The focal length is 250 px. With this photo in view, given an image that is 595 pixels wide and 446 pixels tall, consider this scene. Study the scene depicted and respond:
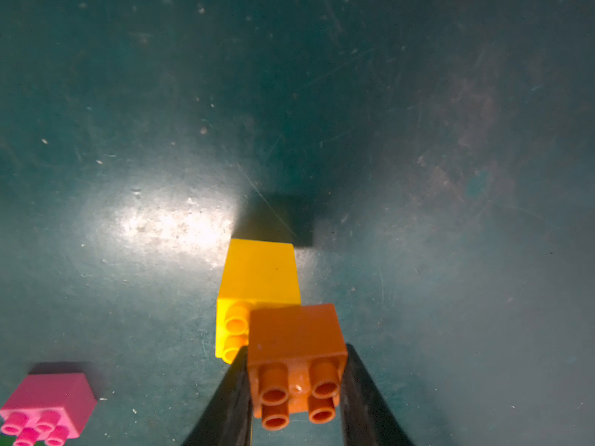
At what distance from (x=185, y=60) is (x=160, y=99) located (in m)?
0.017

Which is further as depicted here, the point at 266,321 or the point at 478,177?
the point at 478,177

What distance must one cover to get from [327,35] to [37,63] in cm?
10.4

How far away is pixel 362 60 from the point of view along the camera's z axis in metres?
0.096

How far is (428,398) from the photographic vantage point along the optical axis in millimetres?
218

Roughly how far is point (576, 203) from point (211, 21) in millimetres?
198

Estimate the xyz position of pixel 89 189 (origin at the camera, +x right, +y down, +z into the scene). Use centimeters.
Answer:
(-9.0, -1.4, 10.5)

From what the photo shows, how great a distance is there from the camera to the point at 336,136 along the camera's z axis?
0.108 m

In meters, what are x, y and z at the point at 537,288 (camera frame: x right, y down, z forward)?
(0.156, 0.040, 0.170)

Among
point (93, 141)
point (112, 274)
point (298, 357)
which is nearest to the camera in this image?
point (298, 357)

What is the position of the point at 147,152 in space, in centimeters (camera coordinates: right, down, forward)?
(-6.2, -2.7, 10.1)

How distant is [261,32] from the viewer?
8.8 cm

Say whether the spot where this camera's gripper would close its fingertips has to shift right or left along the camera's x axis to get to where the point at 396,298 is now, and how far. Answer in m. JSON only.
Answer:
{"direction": "right", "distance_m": 0.064}

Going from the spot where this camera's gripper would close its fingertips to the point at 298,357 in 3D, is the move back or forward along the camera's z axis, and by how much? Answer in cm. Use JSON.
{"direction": "back", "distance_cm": 2.4}

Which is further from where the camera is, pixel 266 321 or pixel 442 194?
pixel 442 194

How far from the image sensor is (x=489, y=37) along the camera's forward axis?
9.9cm

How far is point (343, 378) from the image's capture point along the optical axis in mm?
78

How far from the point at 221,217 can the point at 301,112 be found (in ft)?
0.187

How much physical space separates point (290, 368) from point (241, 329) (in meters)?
0.029

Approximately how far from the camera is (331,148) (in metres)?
0.110

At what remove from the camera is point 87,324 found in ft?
0.452

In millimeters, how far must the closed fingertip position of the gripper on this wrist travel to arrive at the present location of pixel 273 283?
28

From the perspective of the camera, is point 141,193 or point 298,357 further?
point 141,193

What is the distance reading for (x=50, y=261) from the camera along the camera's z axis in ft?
0.387

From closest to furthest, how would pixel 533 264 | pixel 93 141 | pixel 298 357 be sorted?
pixel 298 357, pixel 93 141, pixel 533 264

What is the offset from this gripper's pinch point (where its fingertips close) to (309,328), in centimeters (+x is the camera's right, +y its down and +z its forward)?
(0.7, -1.8, -1.6)

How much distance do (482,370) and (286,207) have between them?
21.1 centimetres
